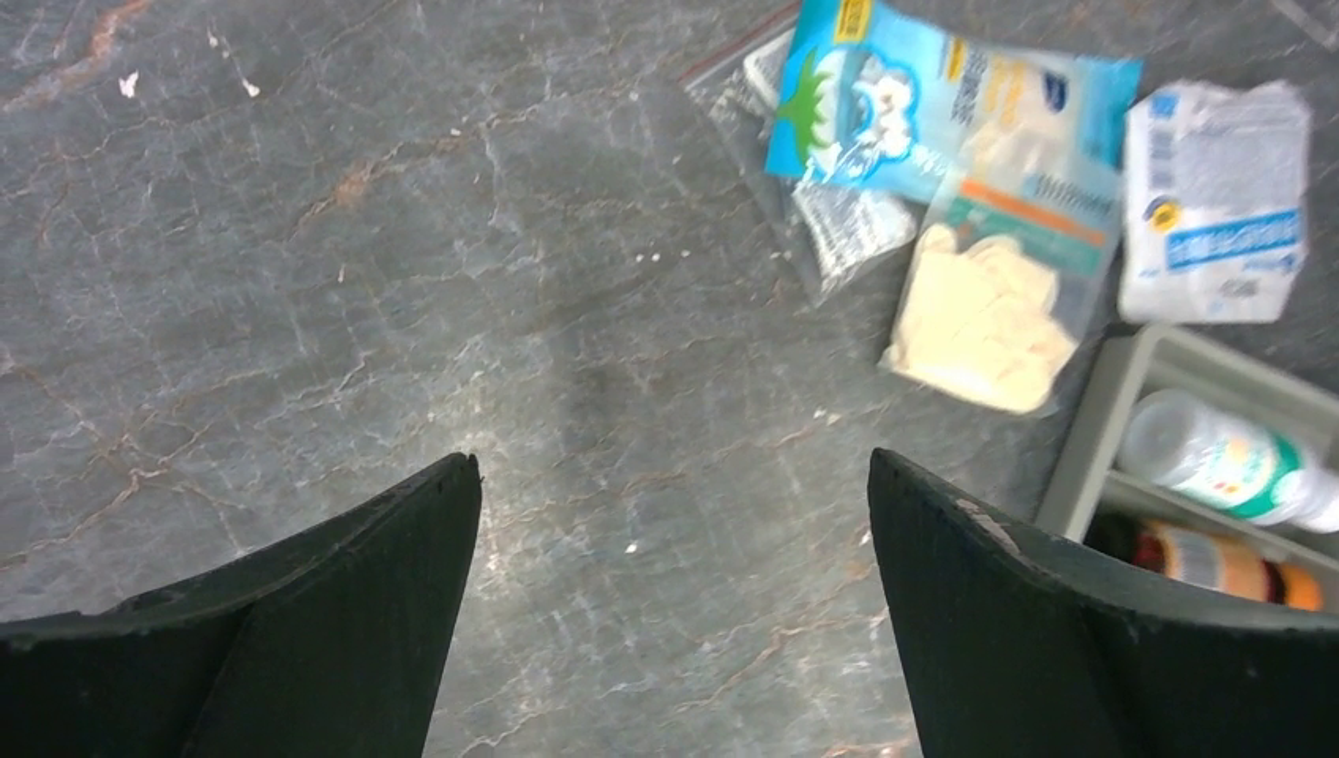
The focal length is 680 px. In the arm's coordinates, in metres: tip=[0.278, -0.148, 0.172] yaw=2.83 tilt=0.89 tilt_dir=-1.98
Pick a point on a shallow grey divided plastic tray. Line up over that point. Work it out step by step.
Shallow grey divided plastic tray: at (1159, 359)
Going straight down, the gripper lands at: (636, 425)
Offset right in the image ≈ 0.244 m
Offset up in the image ≈ 0.027 m
Image right, in the arm's axes = (cos(yaw), sin(yaw)) = (cos(2.83), sin(2.83)) = (-0.952, 0.307)
Image up, in the arm's axes = (-sin(yaw), cos(yaw)) = (-0.307, -0.952)
Move = offset right · image right + offset up · image up = 0.244 · (-0.952, 0.307) + 0.027 · (-0.307, -0.952) = (-0.241, 0.049) m
Target = tip + move = (0.278, -0.148) + (-0.241, 0.049) = (0.037, -0.099) m
Distance to move = √((-0.241)² + 0.049²) = 0.246 m
Lined up already (within 0.02 m)? 0.246 ≥ 0.02, so no
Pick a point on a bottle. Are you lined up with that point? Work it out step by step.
Bottle: at (1207, 454)
Going straight down, the gripper lands at: (636, 425)
Offset right in the image ≈ 0.245 m
Offset up in the image ≈ -0.015 m
Image right, in the arm's axes = (cos(yaw), sin(yaw)) = (cos(2.83), sin(2.83)) = (-0.952, 0.307)
Image up, in the arm's axes = (-sin(yaw), cos(yaw)) = (-0.307, -0.952)
Move = offset right · image right + offset up · image up = 0.245 · (-0.952, 0.307) + (-0.015) · (-0.307, -0.952) = (-0.229, 0.089) m
Target = tip + move = (0.278, -0.148) + (-0.229, 0.089) = (0.049, -0.059) m
Distance to move = √((-0.229)² + 0.089²) = 0.246 m
Lined up (within 0.02 m)? 0.246 ≥ 0.02, so no
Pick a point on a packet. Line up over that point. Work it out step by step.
Packet: at (894, 86)
Going straight down, the gripper lands at: (636, 425)
Offset right in the image ≈ 0.111 m
Offset up in the image ≈ 0.145 m
Image right, in the arm's axes = (cos(yaw), sin(yaw)) = (cos(2.83), sin(2.83)) = (-0.952, 0.307)
Image up, in the arm's axes = (-sin(yaw), cos(yaw)) = (-0.307, -0.952)
Move = offset right · image right + offset up · image up = 0.111 · (-0.952, 0.307) + 0.145 · (-0.307, -0.952) = (-0.150, -0.104) m
Target = tip + move = (0.278, -0.148) + (-0.150, -0.104) = (0.128, -0.252) m
Distance to move = √((-0.150)² + (-0.104)²) = 0.183 m
Lined up already (within 0.02 m)? 0.183 ≥ 0.02, so no
